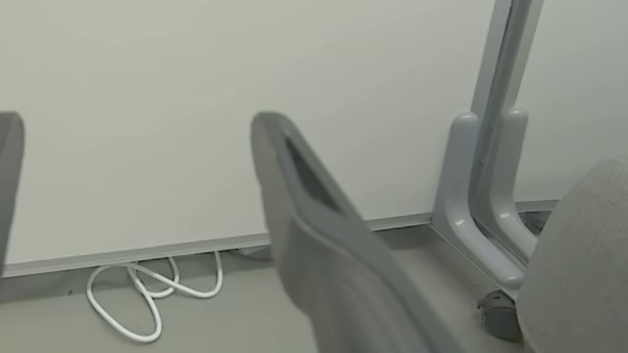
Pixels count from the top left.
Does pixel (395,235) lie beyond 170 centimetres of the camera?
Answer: no
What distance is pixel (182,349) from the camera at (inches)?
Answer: Maybe 30.5 inches.
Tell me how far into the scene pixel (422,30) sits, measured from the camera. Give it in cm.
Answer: The depth is 80.3 centimetres.
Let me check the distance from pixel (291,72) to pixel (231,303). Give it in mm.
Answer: Roughly 335 millimetres.
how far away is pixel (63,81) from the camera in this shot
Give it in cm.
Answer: It's roughly 63.9 centimetres from the lens.
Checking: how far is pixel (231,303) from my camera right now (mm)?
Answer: Somewhere near 862 millimetres.
